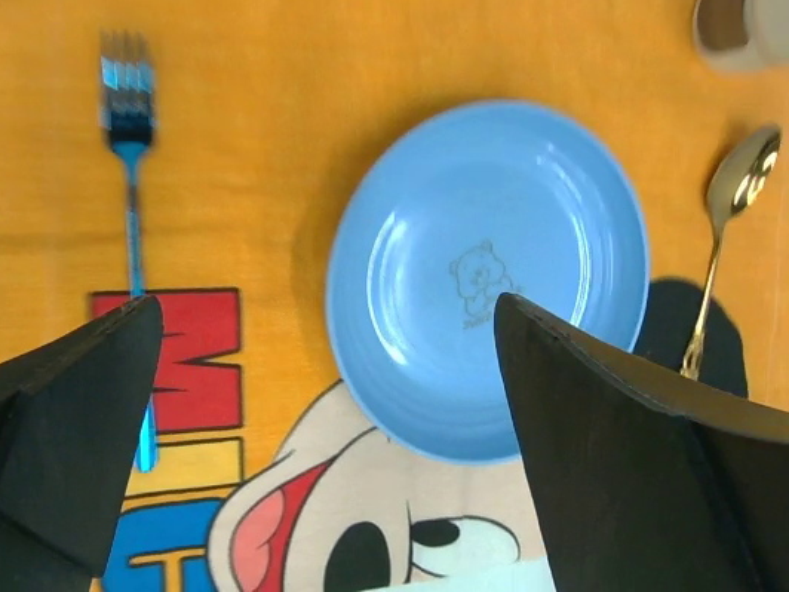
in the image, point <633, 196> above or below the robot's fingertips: above
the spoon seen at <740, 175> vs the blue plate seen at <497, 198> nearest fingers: the blue plate
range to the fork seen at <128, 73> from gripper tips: 18.8 cm
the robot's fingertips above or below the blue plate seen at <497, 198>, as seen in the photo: below
